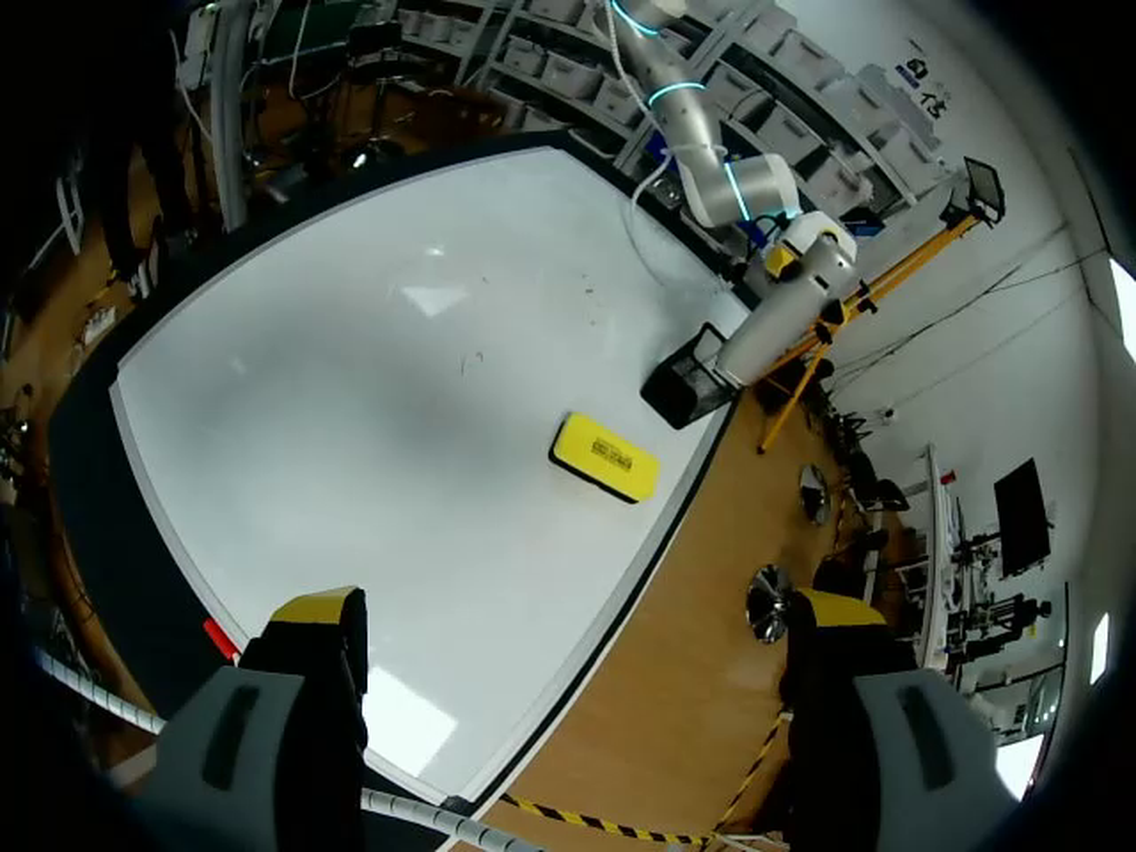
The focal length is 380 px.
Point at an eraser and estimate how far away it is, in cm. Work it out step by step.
Pixel: (604, 458)
Endpoints: (557, 431), (655, 489)
Apparent size = sqrt((655 - 557)**2 + (489 - 431)**2) = 114 px
True size ~ 11.7 cm
Depth = focal length * true size / apparent size = 380 * 11.7 / 114 = 39.0 cm
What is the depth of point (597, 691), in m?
1.011
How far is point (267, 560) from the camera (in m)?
0.215
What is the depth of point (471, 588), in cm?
28.8
